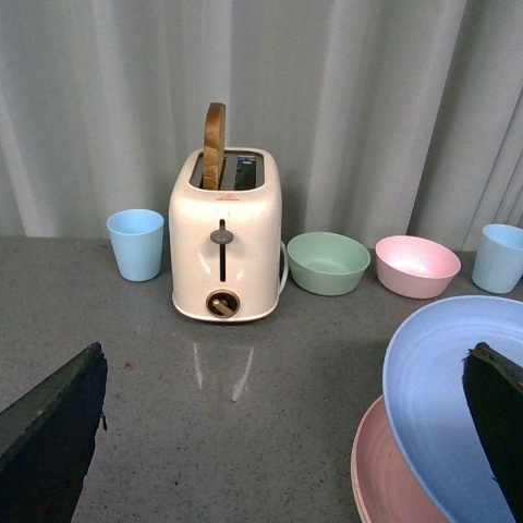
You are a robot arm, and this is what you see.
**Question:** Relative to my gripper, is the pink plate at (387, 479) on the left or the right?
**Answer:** My answer: right.

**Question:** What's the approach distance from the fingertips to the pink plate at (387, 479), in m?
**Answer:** The pink plate at (387, 479) is 0.150 meters ahead.

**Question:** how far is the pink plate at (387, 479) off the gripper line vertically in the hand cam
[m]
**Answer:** I'd say 0.269 meters down.

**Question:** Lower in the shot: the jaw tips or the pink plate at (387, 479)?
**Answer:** The pink plate at (387, 479) is lower in the shot.

